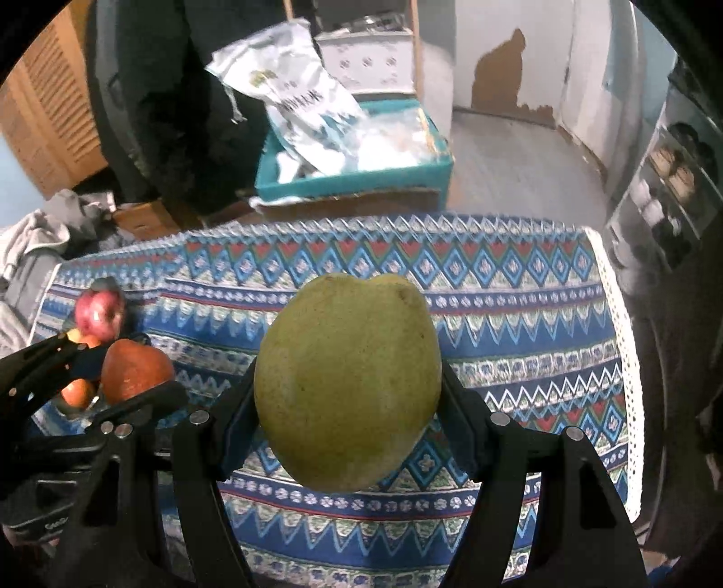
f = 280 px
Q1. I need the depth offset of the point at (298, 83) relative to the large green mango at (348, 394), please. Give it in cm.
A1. about 35.7 cm

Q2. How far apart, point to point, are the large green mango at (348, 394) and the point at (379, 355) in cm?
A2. about 1.5 cm

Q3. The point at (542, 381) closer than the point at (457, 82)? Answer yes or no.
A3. yes

